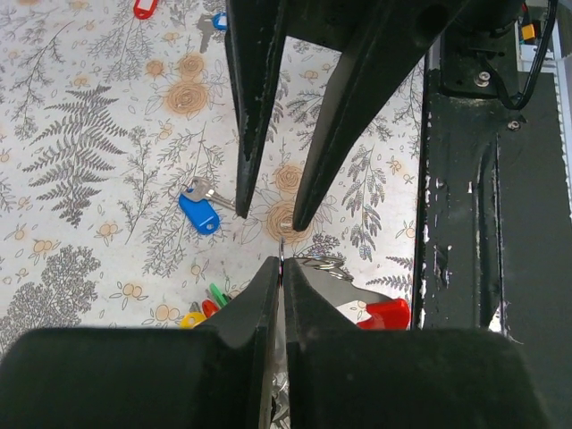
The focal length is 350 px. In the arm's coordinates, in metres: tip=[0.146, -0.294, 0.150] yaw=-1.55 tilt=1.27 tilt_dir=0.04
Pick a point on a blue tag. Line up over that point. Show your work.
Blue tag: pixel (201, 214)
Where the gripper would land: (292, 307)
Error right in the picture ≈ -0.078 m
Error up in the picture ≈ 0.080 m
Picture right, in the arm's axes = (cos(yaw), sin(yaw)) = (cos(-1.55), sin(-1.55)) = (0.021, -1.000)
Picture up, in the arm's axes = (-sin(yaw), cos(yaw)) = (1.000, 0.021)
Move = error right · picture right + error up · picture up = -0.078 · (0.021, -1.000) + 0.080 · (1.000, 0.021) = (0.078, 0.080) m
New position = tip + move = (0.146, -0.294) + (0.078, 0.080) = (0.224, -0.214) m
Length of the move = √(0.078² + 0.080²) = 0.112 m
Lined up already (within 0.02 m)? 0.112 ≥ 0.02, so no
